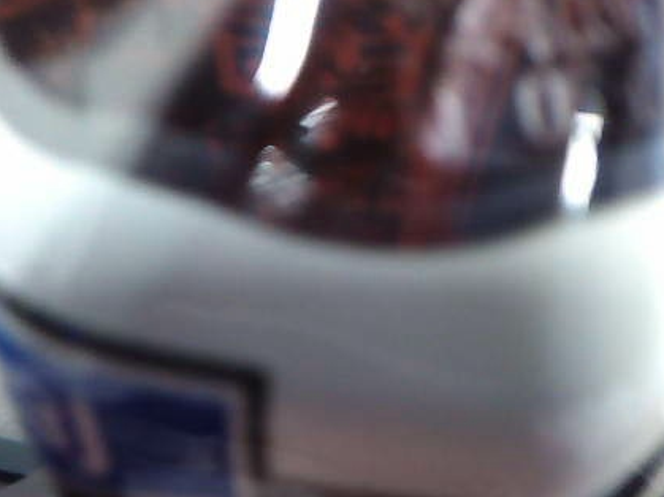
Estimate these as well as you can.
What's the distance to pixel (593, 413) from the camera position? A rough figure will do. Estimated at 11 in.
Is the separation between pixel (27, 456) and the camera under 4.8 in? no
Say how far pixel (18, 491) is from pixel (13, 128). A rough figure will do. Approximately 10 in.
